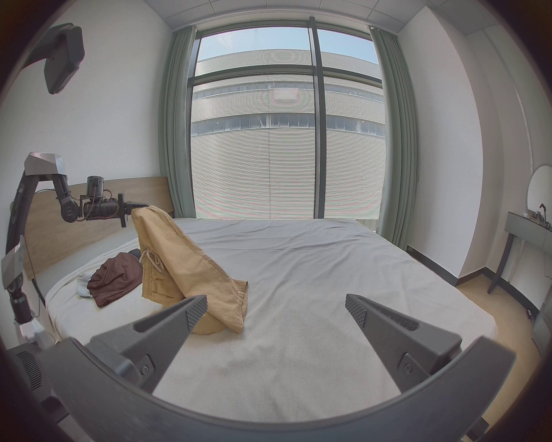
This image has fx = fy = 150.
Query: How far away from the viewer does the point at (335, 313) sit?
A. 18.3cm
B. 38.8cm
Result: B.
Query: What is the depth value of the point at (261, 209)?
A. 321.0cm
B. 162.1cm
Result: B.
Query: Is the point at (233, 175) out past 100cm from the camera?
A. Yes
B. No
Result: A.
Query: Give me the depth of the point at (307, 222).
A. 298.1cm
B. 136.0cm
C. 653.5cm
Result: B.
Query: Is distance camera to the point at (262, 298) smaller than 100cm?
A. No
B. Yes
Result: B.
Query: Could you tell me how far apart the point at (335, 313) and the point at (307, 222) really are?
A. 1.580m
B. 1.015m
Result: B.
